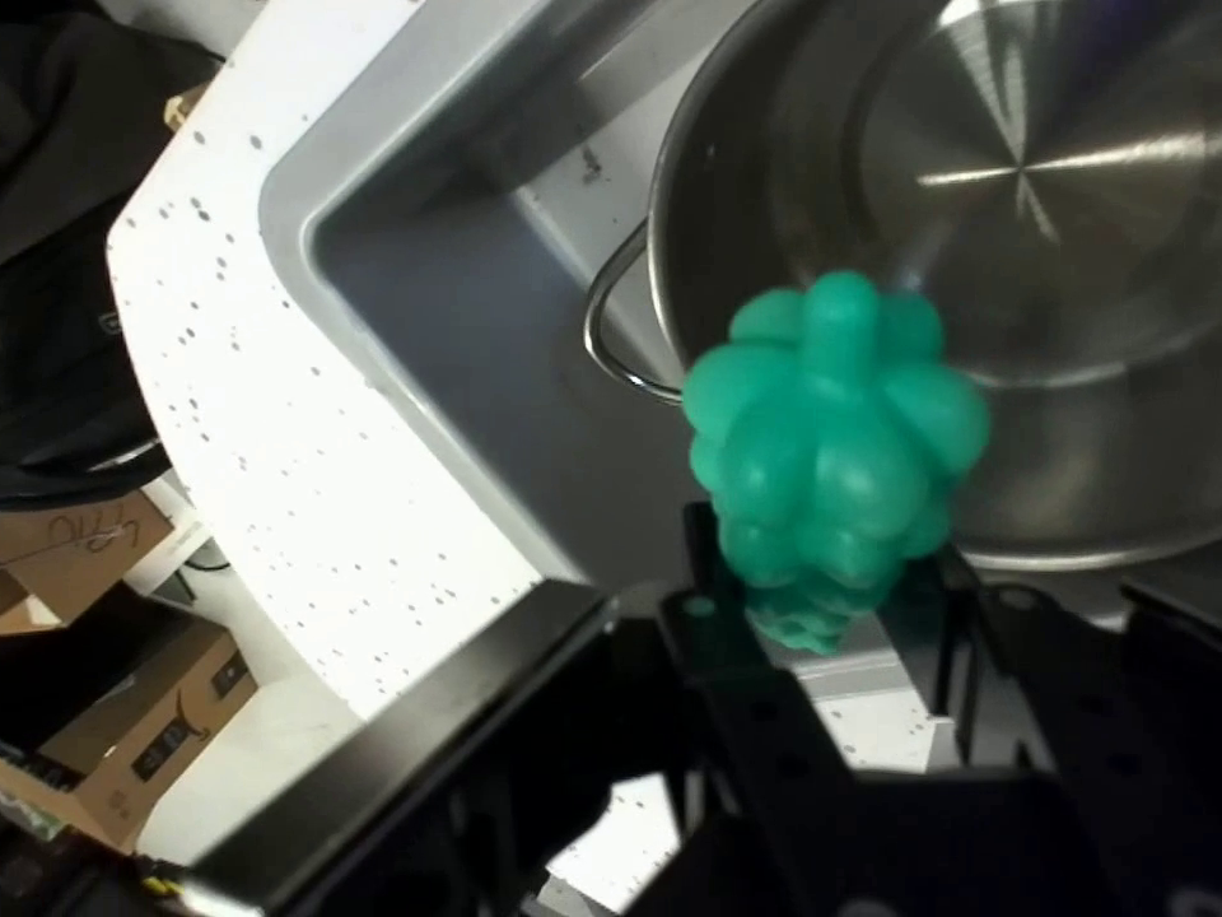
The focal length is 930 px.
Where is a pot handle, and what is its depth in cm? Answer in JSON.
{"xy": [628, 252], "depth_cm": 26.3}
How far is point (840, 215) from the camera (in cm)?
22.1
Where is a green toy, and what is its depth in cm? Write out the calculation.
Pixel: (842, 424)
Edge pixels: (773, 291), (897, 577)
Span in pixels = √((897 − 773)² + (577 − 291)²) = 312 px
Actual span ≈ 4.9 cm
Distance = focal length × actual span ÷ span in pixels = 930 × 4.9 ÷ 312 = 14.6 cm
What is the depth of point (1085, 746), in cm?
9.1
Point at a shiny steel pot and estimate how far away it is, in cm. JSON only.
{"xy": [1125, 170], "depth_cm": 18.5}
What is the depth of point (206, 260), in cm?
24.9
